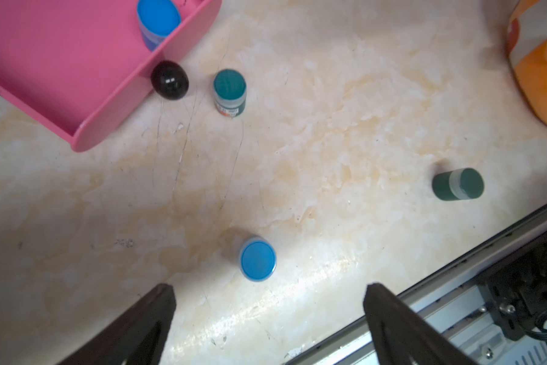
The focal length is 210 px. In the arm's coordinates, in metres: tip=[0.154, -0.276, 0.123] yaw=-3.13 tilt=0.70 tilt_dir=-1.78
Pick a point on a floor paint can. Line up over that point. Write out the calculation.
Floor paint can: at (258, 260)
Going straight down, the gripper lands at: (249, 264)
Gap right in the image: about 0.008 m
Gap up in the image: about 0.003 m
Image right, in the arm's axes = (cos(yaw), sin(yaw)) = (cos(-3.13), sin(-3.13)) = (-1.000, -0.012)
Image up, in the arm's axes = (-sin(yaw), cos(yaw)) = (0.012, -1.000)
Move = gap right * image right + gap up * image up = 0.008 * (-1.000, -0.012) + 0.003 * (0.012, -1.000) = (-0.008, -0.003) m
Goal = tip + move = (0.154, -0.276) + (-0.008, -0.003) = (0.146, -0.279) m
Distance to move = sqrt((-0.008)^2 + (-0.003)^2) = 0.009 m
Lined up before the move (within 0.02 m)? 0.009 < 0.02, so yes
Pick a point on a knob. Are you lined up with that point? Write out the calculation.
Knob: at (170, 81)
Going straight down, the gripper lands at: (249, 264)
Gap right in the image: about -0.071 m
Gap up in the image: about 0.142 m
Image right, in the arm's axes = (cos(yaw), sin(yaw)) = (cos(-3.13), sin(-3.13)) = (-1.000, -0.012)
Image up, in the arm's axes = (-sin(yaw), cos(yaw)) = (0.012, -1.000)
Move = gap right * image right + gap up * image up = -0.071 * (-1.000, -0.012) + 0.142 * (0.012, -1.000) = (0.073, -0.141) m
Goal = tip + move = (0.154, -0.276) + (0.073, -0.141) = (0.227, -0.417) m
Distance to move = sqrt(0.073^2 + (-0.141)^2) = 0.159 m
Lined up (within 0.02 m)? 0.159 >= 0.02, so no
